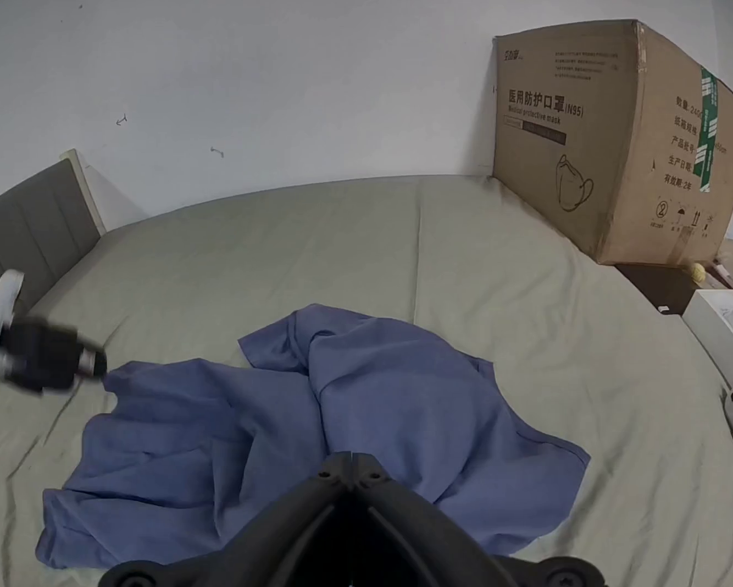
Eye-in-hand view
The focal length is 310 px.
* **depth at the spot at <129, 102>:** 0.73 metres
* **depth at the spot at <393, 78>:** 0.82 metres
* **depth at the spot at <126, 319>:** 0.45 metres
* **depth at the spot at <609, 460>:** 0.22 metres
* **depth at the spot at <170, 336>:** 0.41 metres
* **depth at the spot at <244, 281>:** 0.51 metres
